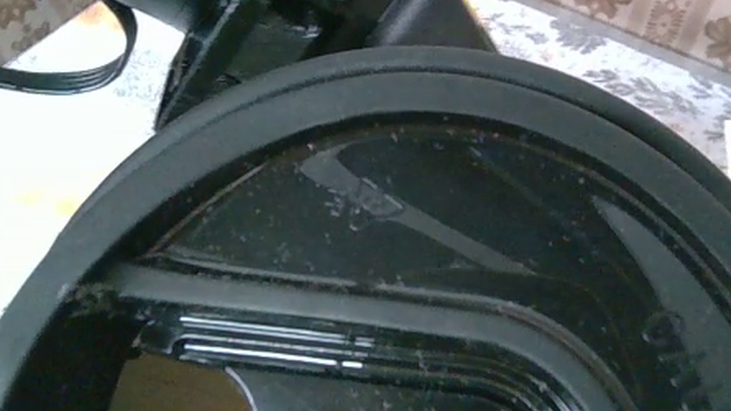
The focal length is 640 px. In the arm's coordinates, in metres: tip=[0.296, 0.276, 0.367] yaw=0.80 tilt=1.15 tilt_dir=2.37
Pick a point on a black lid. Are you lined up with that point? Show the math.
Black lid: at (414, 272)
Spot straight below the gripper: (410, 367)
Offset right in the image ≈ 0.001 m
Offset up in the image ≈ 0.002 m
Image right, in the arm's axes = (cos(yaw), sin(yaw)) = (cos(0.80), sin(0.80)) = (0.697, 0.717)
Image up, in the arm's axes = (-sin(yaw), cos(yaw)) = (-0.717, 0.697)
Move = offset right × image right + offset up × image up = 0.001 × (0.697, 0.717) + 0.002 × (-0.717, 0.697) = (-0.001, 0.002) m
New position = tip + move = (0.296, 0.276) + (-0.001, 0.002) = (0.295, 0.278) m
Distance to move = √((-0.001)² + 0.002²) = 0.002 m
Lined up (within 0.02 m)? 0.002 < 0.02, so yes
